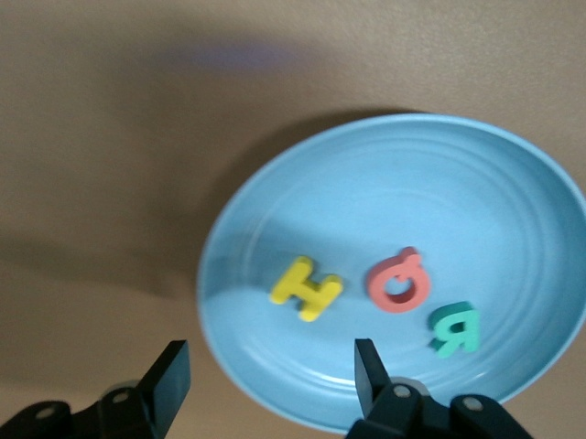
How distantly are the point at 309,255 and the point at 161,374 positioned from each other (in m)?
0.092

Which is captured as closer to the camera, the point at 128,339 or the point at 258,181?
the point at 258,181

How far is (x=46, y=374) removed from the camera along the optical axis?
23.4cm

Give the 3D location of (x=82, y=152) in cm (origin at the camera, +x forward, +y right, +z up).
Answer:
(17.0, -10.3, 3.3)

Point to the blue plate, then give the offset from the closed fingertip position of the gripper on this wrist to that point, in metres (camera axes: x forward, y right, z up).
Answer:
(439, 183), offset (0.007, 0.081, 0.078)

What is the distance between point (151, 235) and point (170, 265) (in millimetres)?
20

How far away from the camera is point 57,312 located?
0.211m

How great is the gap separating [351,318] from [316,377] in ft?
0.157

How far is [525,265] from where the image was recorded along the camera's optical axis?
18.8 cm

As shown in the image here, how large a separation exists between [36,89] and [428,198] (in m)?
0.190

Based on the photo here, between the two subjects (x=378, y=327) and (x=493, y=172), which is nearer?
(x=493, y=172)

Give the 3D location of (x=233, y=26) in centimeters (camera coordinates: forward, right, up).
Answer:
(14.7, -2.6, 8.1)

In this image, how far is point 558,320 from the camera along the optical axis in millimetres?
186

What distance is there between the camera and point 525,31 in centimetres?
14.7

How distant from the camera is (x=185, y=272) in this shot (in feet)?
0.652

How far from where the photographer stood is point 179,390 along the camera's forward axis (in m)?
0.139

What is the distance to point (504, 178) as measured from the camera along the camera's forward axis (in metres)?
0.166
